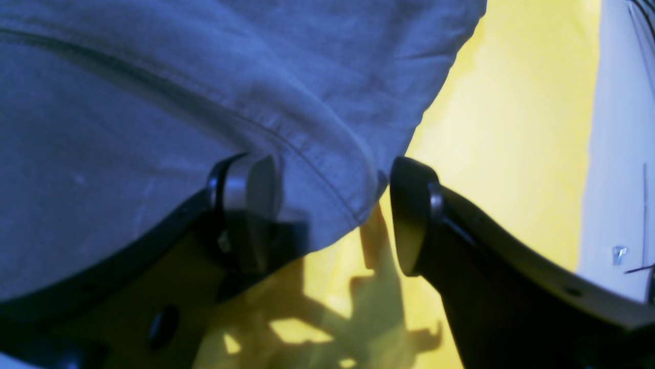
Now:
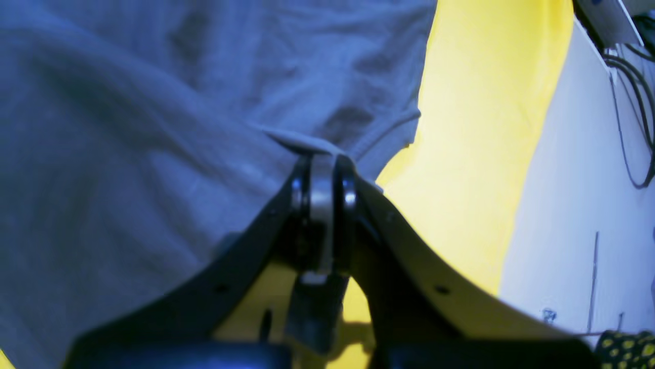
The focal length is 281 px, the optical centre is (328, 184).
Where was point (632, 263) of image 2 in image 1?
out of view
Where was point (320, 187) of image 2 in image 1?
moved
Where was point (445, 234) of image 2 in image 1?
[598, 154]
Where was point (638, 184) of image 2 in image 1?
out of view
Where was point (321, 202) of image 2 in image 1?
moved
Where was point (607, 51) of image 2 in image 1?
out of view
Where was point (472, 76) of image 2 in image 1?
out of view
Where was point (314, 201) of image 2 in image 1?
moved
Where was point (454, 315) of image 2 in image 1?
on the gripper
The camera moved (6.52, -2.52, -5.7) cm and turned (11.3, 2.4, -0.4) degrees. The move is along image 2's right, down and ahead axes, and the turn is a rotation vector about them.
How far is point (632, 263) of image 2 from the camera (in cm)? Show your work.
Same point in image 1: out of view, so can't triangulate
Depth by eye ≈ 42.6 cm
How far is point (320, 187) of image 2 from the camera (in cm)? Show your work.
Same point in image 1: it moved, so can't triangulate
Depth by eye ≈ 9.3 cm
